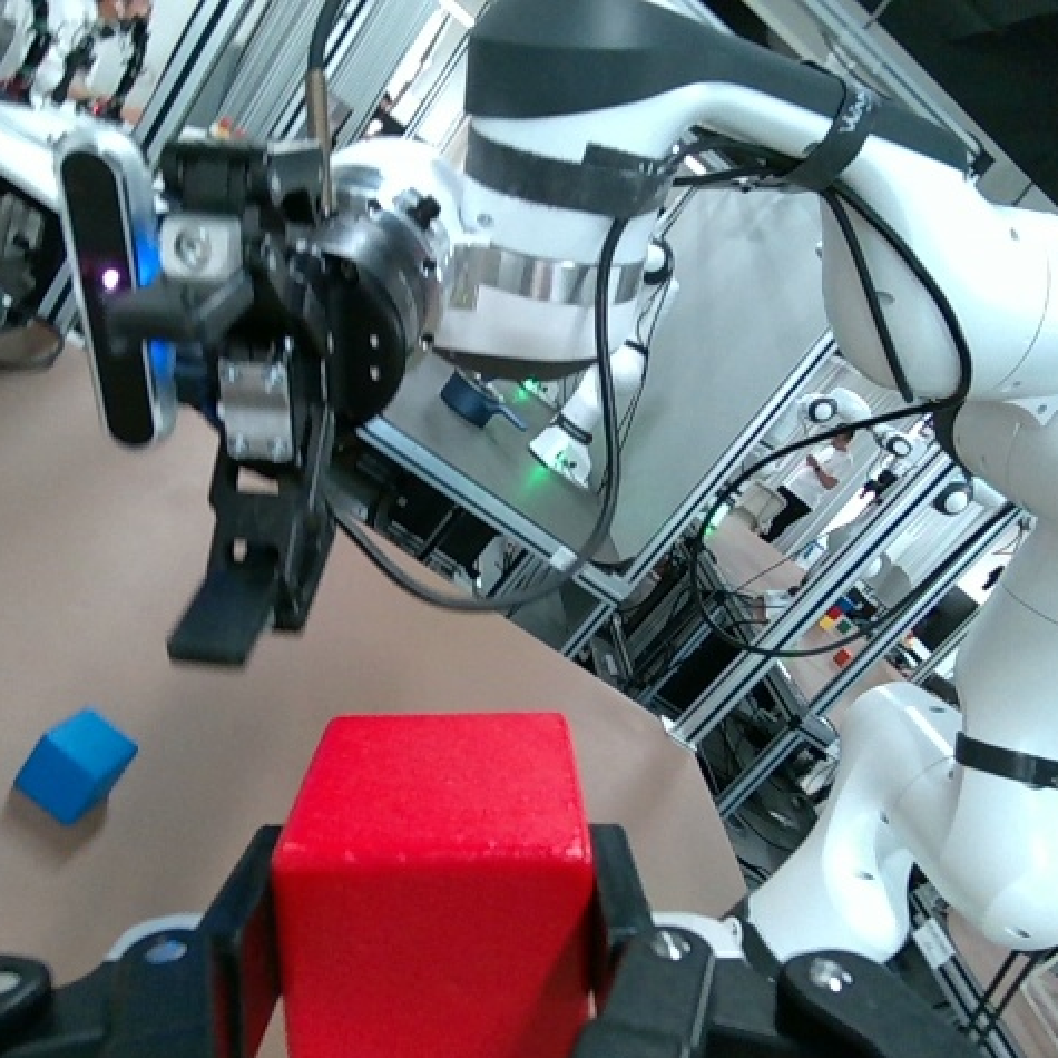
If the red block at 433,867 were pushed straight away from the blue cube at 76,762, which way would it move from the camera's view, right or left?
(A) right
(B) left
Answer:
(A)
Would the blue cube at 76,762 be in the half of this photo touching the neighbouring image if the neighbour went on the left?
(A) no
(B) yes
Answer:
(B)
